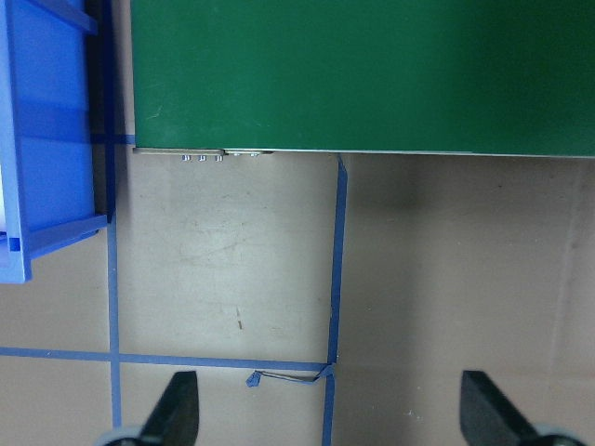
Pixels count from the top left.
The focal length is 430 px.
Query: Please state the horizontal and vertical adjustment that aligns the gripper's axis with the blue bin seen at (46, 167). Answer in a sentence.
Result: Aligning the claw with the blue bin in the tool frame takes 22.6 cm left and 8.2 cm up.
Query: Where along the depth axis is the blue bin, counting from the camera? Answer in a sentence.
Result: The depth of the blue bin is 36.1 cm.
